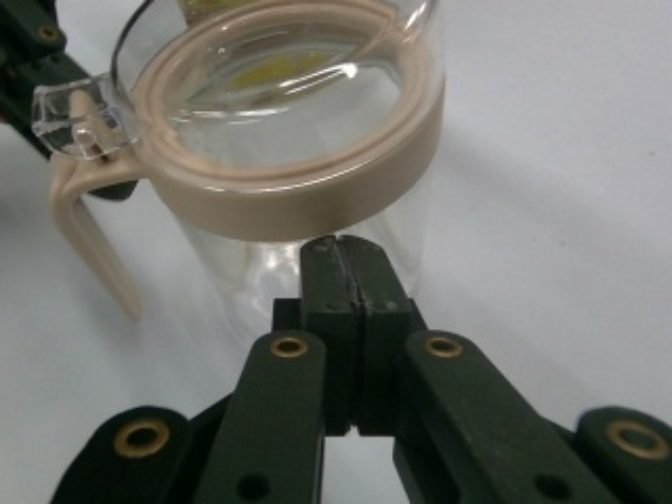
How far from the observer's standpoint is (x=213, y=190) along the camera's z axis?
107mm

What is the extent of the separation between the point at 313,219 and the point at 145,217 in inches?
5.83

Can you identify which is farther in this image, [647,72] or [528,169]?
[647,72]

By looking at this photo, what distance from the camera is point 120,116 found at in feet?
0.388

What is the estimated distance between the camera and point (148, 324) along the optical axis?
182 millimetres

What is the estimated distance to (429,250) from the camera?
18.9 centimetres

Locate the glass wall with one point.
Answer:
(299, 135)

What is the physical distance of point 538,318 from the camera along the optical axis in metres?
0.168

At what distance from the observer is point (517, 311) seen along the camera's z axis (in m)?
0.170

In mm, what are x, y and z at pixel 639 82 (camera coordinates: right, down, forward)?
(147, -83, 234)

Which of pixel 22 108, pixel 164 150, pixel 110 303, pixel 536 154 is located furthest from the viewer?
pixel 536 154

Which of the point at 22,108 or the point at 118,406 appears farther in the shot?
the point at 118,406

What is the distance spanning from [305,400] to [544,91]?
9.11 inches

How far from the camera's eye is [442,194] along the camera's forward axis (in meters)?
0.206

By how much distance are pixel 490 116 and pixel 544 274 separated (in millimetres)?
92

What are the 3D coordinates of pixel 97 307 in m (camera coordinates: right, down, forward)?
(-0.103, 0.024, 0.189)

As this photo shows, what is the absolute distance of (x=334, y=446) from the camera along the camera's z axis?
149 mm

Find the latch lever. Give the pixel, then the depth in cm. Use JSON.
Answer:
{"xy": [80, 122], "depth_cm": 11.5}

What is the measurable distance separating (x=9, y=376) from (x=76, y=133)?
12.0cm
